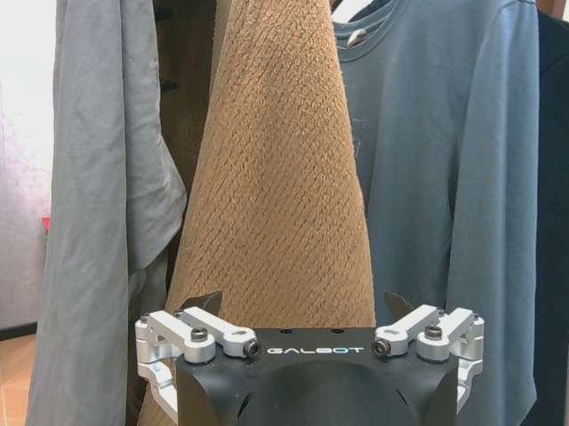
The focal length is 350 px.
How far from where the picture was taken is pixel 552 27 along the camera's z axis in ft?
1.518

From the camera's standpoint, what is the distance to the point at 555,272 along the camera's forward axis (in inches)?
18.10

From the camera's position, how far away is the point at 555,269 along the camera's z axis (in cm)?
46.0
